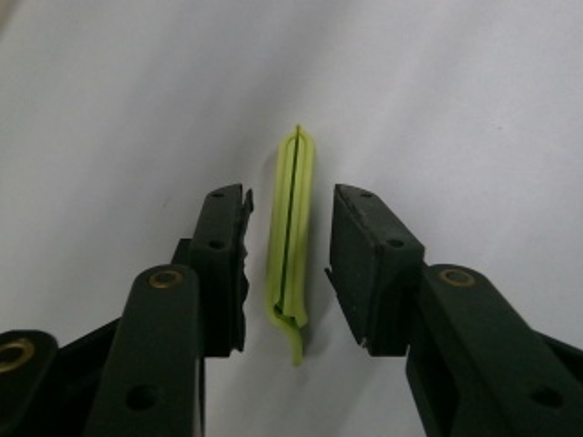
(1) For this image, is the slim yellow-green strip near 290,226 less than 60 mm away from the camera? Format: JSON
Solution: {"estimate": false}
(2) Find out if the surface at 401,44 is farther than 51 mm from the camera
Format: JSON
Solution: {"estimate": true}
(3) From the camera's point of view, is the surface at 379,184 more than 300 mm away? Format: JSON
Solution: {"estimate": false}
(4) In this photo, does the surface at 574,159 lie less than 300 mm from the point the shot was taken from? Format: JSON
Solution: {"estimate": true}
(5) How much distance separates the camera from the surface at 562,39 (millimeters)? Format: JSON
Solution: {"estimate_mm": 122}
(6) Find the depth of the surface at 4,210. [millimeters] Format: JSON
Solution: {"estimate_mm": 133}
